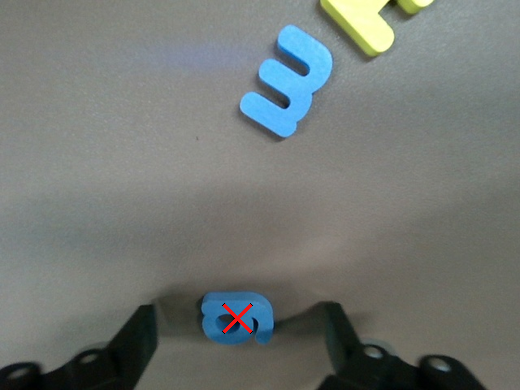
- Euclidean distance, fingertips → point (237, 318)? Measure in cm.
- 1.4 centimeters
